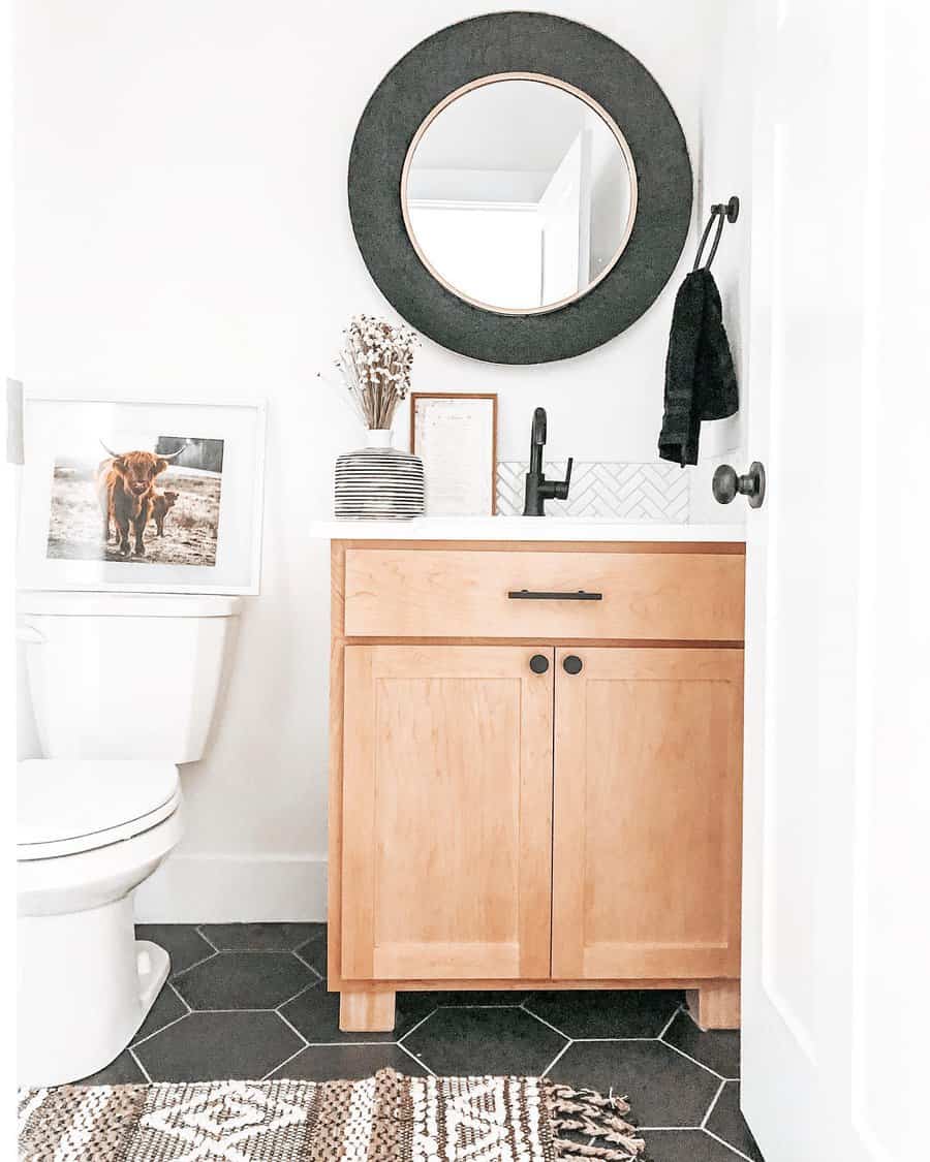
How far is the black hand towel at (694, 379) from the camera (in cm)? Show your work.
Opposite edges: (710, 270), (691, 466)
Actual span ≈ 39.0 cm
Span in the image = √((710 − 691)² + (466 − 270)²) = 197 px
Focal length ≈ 1010 px
Distance from the camera = focal length × actual span / span in the image = 1010 × 39.0 / 197 = 199.9 cm
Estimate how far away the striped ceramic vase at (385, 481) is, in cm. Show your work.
Opposite edges: (333, 476), (424, 475)
Actual span ≈ 17.0 cm
Span in the image = √((424 − 333)² + (476 − 475)²) = 91 px
Distance from the camera = focal length × actual span / span in the image = 1010 × 17.0 / 91 = 188.7 cm
